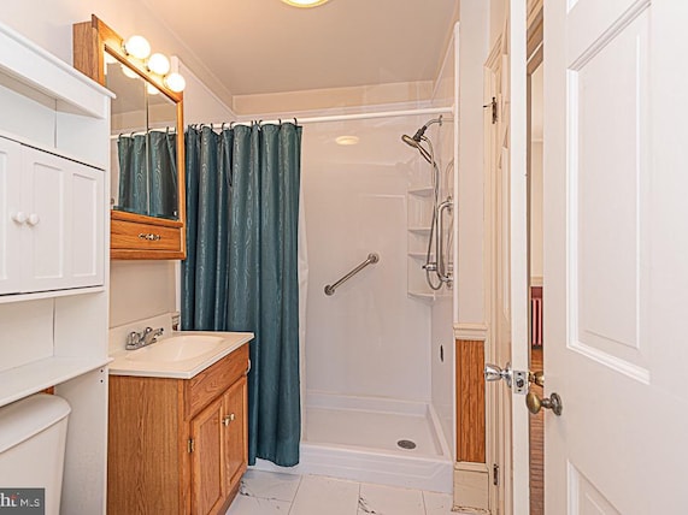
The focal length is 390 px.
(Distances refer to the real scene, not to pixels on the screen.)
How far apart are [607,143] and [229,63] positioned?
2.51 m

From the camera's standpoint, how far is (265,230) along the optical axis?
2044mm

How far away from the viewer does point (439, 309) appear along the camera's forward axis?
260 centimetres

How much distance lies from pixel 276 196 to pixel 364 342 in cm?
146

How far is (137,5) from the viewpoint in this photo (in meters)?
1.86

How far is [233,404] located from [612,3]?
1.88 metres

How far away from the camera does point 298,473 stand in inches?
82.0

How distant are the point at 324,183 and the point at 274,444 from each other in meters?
1.86

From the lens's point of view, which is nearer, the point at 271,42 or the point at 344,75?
the point at 271,42

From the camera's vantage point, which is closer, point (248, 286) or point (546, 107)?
point (546, 107)

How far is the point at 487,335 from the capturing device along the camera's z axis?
185 centimetres

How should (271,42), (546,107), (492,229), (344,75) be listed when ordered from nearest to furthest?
(546,107) < (492,229) < (271,42) < (344,75)

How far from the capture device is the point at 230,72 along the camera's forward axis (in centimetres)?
266

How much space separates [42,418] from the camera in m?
1.11

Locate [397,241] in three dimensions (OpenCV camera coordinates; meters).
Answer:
(0.40, -0.12, 2.94)

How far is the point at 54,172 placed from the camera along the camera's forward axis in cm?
109

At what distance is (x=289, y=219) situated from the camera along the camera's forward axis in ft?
6.79

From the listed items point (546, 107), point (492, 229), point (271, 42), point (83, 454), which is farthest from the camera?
point (271, 42)

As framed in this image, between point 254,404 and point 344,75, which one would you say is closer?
point 254,404

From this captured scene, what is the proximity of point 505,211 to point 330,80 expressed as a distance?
1882 mm

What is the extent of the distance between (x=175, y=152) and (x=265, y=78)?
1125 millimetres

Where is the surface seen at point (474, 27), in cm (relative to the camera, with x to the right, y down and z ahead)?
(63, -112, 188)

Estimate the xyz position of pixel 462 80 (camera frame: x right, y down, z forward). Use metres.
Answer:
(0.58, -0.88, 1.90)
